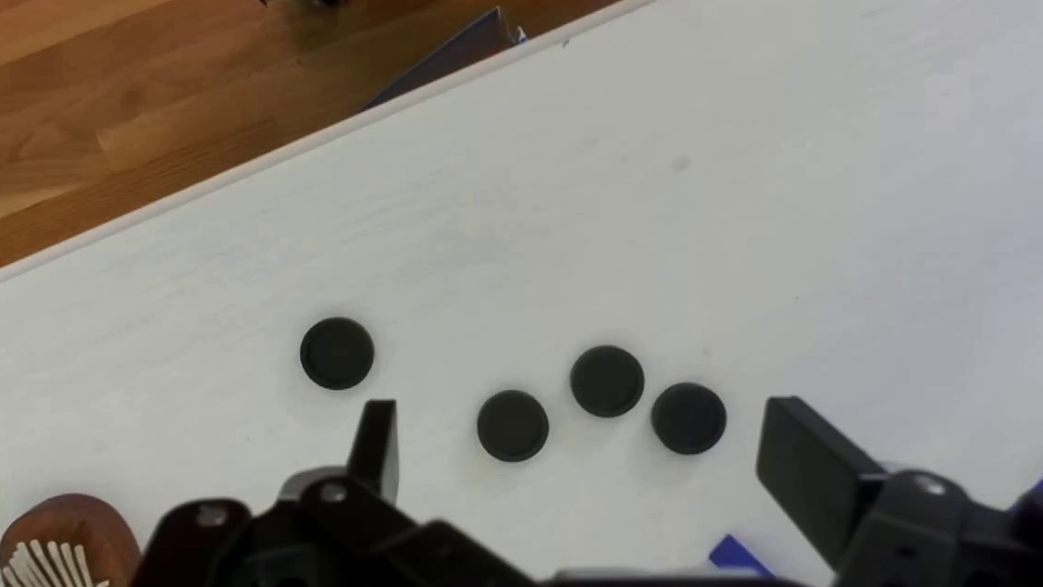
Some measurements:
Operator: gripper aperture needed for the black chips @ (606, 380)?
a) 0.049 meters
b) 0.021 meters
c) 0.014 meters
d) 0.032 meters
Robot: d
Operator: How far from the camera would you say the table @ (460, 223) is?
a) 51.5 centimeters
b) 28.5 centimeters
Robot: b
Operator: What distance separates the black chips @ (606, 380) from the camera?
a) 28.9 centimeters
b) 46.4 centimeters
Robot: a
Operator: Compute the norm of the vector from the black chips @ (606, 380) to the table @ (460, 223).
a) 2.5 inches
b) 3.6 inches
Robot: b
